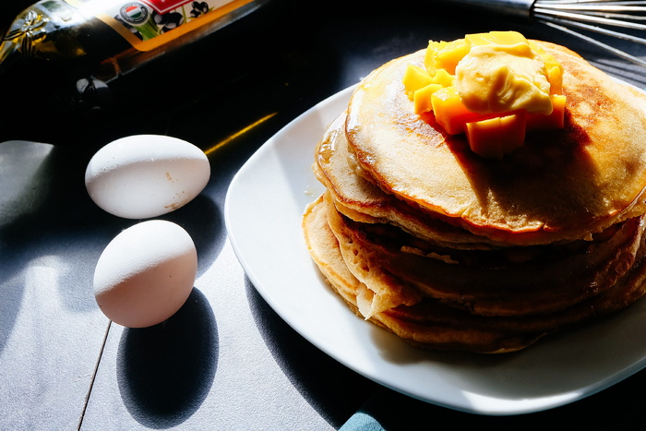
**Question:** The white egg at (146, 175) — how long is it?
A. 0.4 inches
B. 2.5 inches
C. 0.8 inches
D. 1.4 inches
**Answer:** B

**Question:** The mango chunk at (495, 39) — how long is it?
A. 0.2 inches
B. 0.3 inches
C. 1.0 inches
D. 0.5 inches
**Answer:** C

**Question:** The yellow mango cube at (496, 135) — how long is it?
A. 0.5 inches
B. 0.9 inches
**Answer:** B

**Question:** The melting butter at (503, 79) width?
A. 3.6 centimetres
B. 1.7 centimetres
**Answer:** A

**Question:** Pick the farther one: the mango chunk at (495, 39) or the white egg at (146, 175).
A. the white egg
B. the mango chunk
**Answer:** A

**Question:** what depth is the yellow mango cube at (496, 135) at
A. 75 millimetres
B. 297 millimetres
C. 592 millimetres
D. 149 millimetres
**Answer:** B

